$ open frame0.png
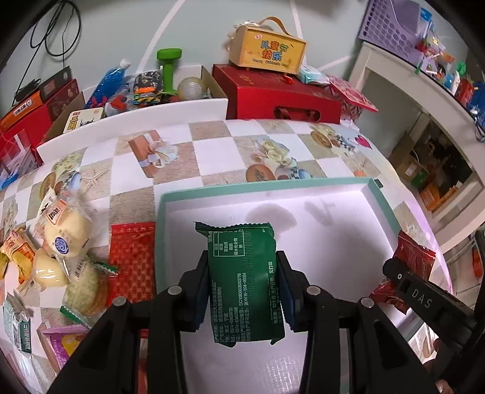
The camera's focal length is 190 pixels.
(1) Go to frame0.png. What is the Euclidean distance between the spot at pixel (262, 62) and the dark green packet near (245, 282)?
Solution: Best guess: 22.3 in.
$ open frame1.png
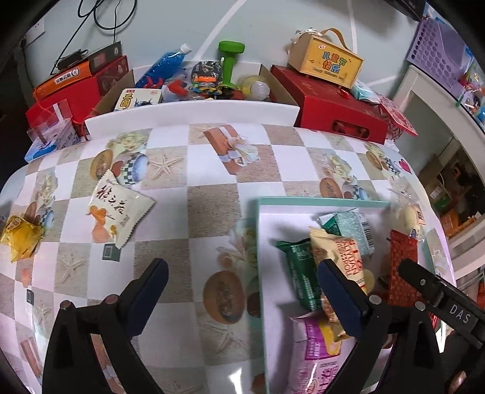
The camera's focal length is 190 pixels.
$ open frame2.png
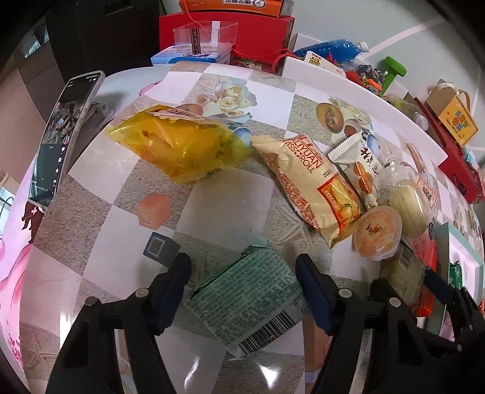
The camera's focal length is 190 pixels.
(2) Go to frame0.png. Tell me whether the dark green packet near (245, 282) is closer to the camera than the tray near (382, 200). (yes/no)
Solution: yes
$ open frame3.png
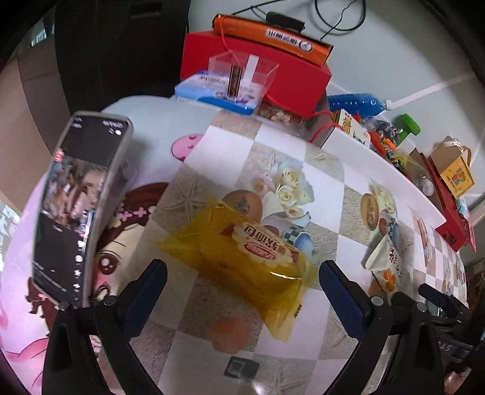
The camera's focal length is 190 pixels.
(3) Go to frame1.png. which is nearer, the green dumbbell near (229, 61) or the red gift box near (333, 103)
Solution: Looks like the red gift box.
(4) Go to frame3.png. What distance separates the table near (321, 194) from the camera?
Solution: Depth: 7.8 in.
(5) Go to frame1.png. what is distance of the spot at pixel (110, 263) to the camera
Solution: 6.3 in, roughly.
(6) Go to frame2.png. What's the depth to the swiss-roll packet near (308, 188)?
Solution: Around 4.9 in.
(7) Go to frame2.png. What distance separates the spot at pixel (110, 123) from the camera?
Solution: 5.4 in.
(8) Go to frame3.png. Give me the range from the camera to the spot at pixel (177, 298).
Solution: Maybe 4.9 in.
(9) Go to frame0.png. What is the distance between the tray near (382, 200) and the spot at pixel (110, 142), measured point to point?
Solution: ~17.1 in
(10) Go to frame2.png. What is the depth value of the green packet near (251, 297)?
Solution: Roughly 3.6 in.
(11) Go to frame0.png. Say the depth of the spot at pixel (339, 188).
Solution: Depth: 9.4 in.
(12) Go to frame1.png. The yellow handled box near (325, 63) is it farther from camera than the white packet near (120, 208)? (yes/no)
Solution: yes
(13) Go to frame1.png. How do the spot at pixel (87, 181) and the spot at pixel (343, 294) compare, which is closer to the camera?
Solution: The spot at pixel (343, 294), it seems.
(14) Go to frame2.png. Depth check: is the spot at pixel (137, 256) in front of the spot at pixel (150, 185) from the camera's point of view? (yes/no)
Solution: yes
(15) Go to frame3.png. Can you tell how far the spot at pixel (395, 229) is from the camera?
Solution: The camera is 8.2 in from the spot at pixel (395, 229).
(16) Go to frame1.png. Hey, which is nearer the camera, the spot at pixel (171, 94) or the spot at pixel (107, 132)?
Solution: The spot at pixel (107, 132) is closer to the camera.
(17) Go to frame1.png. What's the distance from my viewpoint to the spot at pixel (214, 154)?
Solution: 9.7 in from the camera.
